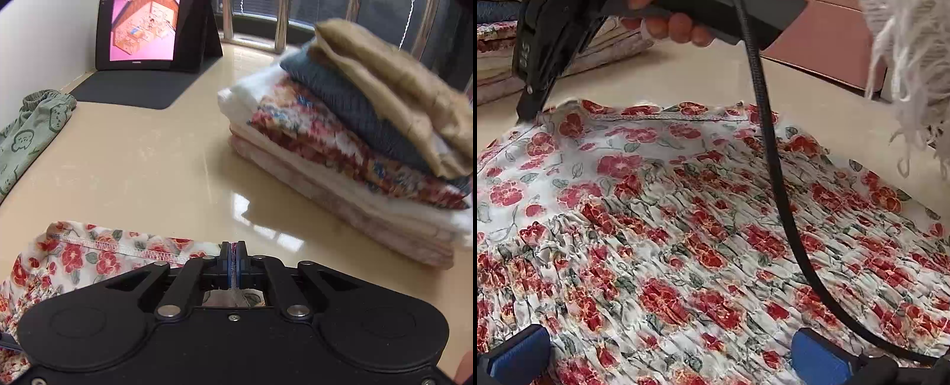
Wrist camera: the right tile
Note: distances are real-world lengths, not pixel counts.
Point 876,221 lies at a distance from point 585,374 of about 0.19 m.
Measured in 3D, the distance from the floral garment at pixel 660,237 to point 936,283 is 0.16 m.
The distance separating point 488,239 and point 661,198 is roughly 0.10 m.
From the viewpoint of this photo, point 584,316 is 0.15 m away.
